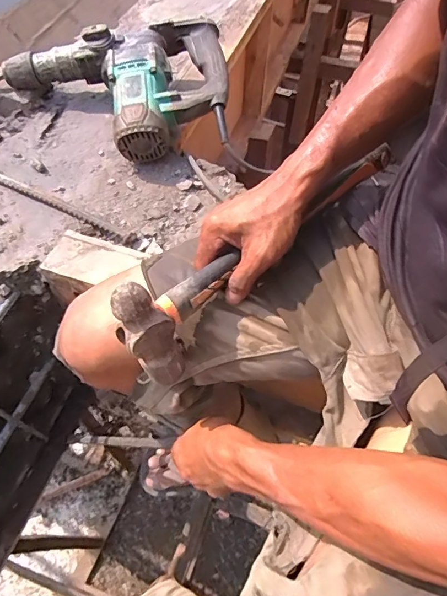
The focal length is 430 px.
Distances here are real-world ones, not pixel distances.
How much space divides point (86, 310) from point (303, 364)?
9.11 inches

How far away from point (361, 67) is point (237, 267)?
22.5cm

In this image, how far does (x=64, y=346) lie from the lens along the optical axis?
1.493 ft

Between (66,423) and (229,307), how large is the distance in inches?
21.35

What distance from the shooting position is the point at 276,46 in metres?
1.378

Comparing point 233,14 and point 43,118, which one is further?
point 233,14

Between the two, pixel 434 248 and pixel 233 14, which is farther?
pixel 233 14

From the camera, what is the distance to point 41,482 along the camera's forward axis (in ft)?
2.661

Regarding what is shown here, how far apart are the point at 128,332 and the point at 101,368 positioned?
99mm

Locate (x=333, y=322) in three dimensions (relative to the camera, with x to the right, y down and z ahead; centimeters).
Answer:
(11.1, 2.3, 43.0)

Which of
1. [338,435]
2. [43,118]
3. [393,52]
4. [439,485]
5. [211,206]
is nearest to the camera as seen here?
[439,485]

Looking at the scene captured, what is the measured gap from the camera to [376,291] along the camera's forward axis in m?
0.413

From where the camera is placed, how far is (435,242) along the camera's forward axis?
298 millimetres

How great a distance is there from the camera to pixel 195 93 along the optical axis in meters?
0.630

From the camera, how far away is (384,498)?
1.003 feet

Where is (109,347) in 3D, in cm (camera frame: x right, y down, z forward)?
(-11.3, 4.8, 43.8)

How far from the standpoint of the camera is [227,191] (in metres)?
0.656

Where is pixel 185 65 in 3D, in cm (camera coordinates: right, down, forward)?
(-7.2, -44.2, 78.6)

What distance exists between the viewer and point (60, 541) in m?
2.371

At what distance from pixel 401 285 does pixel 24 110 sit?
68.5 centimetres

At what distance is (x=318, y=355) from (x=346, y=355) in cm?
3.2

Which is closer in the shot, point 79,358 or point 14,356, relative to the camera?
point 79,358

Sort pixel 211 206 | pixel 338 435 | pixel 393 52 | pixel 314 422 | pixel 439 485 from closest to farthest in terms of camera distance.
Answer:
pixel 439 485, pixel 393 52, pixel 338 435, pixel 211 206, pixel 314 422
